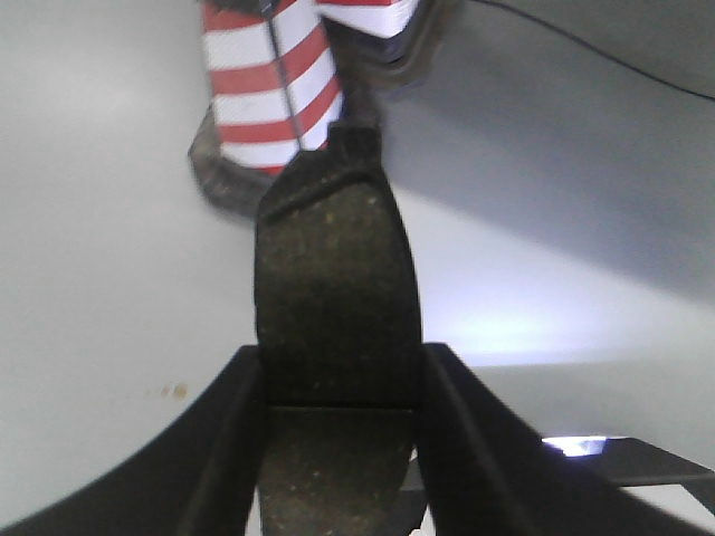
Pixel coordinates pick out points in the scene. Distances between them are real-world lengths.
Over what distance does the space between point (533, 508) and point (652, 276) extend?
1.192 m

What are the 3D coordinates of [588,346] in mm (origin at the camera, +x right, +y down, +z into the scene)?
(476, 200, 1076)

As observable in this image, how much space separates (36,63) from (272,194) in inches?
55.25

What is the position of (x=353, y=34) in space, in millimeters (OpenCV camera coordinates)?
(23, -459, 1207)

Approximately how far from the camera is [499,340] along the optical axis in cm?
108.6

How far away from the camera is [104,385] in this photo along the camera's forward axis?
1.071 metres

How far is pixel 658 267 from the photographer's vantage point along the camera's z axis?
112.0 cm

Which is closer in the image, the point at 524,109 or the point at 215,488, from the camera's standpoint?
the point at 215,488

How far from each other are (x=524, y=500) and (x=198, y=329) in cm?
106.9

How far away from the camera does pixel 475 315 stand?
110.2 centimetres

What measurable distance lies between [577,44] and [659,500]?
99.3 cm

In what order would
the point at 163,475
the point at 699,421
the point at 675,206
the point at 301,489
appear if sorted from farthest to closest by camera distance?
the point at 675,206 → the point at 699,421 → the point at 301,489 → the point at 163,475

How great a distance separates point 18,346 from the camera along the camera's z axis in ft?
3.604

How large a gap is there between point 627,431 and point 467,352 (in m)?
0.318

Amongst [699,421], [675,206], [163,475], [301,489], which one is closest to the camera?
[163,475]

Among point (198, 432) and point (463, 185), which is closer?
point (198, 432)

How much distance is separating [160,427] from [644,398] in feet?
2.989

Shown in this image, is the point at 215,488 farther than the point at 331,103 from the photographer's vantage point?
No

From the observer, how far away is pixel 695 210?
1151 mm

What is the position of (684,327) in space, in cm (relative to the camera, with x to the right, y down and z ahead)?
(66.6, 16.4, 108.3)

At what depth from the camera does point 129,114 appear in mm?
1246

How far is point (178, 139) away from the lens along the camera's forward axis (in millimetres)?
1222

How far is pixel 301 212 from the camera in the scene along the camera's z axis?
0.462ft
